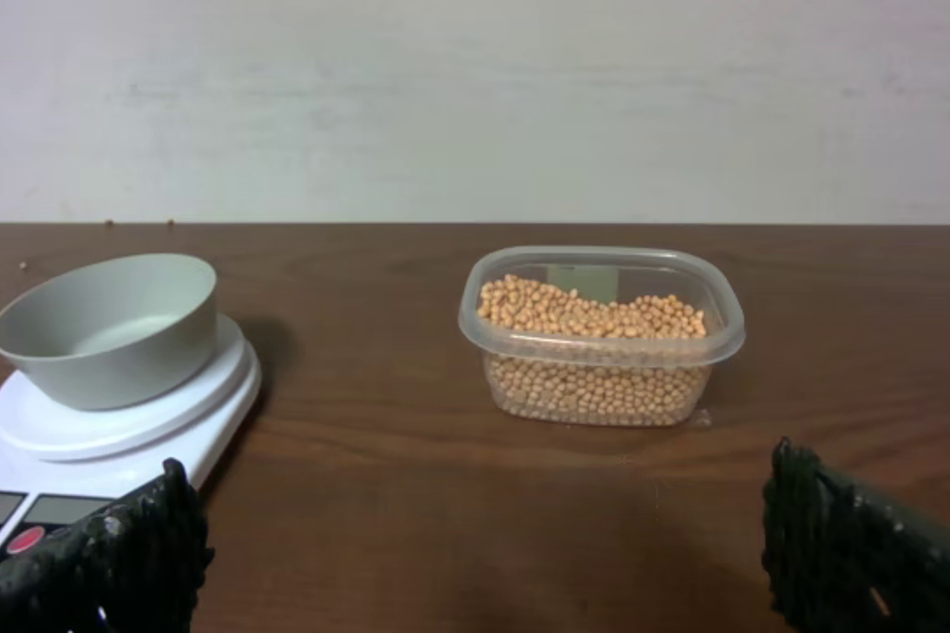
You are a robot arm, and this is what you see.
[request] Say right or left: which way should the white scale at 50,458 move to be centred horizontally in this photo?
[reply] right
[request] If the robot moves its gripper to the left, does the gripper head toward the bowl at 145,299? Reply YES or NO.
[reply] YES
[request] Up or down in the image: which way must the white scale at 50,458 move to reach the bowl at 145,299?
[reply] up
